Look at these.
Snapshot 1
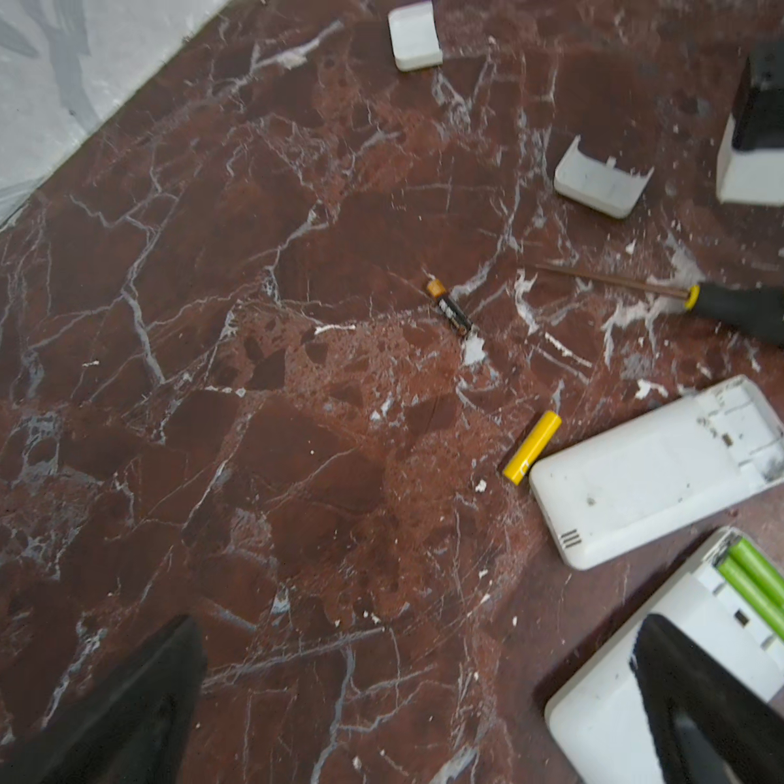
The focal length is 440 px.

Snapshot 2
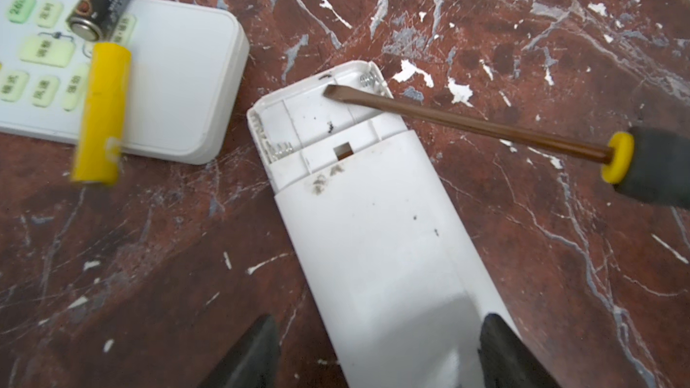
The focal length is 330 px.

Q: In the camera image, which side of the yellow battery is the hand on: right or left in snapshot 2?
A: right
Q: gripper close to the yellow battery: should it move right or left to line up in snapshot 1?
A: right
